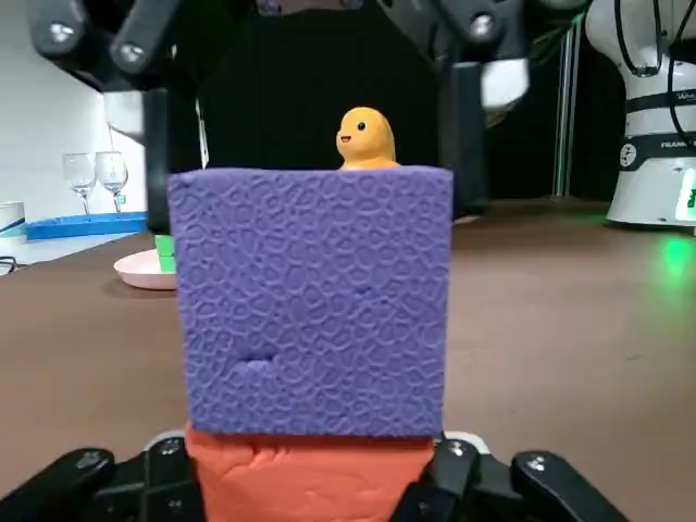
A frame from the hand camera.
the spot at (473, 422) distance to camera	20.4 cm
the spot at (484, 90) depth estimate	12.1 cm
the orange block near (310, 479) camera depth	10.0 cm
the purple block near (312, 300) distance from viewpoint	8.8 cm
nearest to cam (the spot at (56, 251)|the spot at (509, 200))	The spot at (56, 251)
